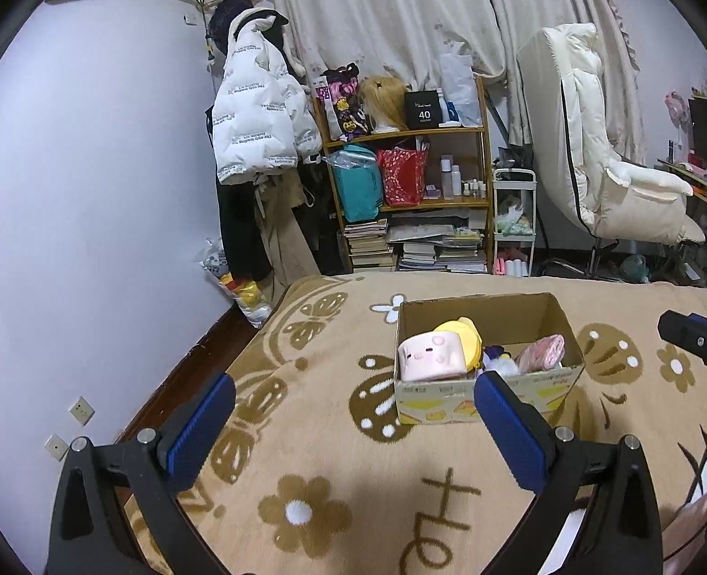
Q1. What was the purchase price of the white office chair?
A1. The photo cannot show that.

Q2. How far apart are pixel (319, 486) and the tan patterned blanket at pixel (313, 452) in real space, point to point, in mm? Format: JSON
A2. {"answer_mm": 56}

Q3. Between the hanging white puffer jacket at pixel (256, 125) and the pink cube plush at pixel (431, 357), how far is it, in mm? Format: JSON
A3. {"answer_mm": 924}

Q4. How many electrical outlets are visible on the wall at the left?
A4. Two outlets

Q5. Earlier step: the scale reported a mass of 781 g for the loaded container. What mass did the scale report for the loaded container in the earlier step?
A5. 781 g

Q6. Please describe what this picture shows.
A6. The picture shows a bedroom in which a cardboard box of soft-looking items rests on a tan patterned blanket, with robotic grippers in the foreground and a shelf, hanging coats and a white office chair behind.

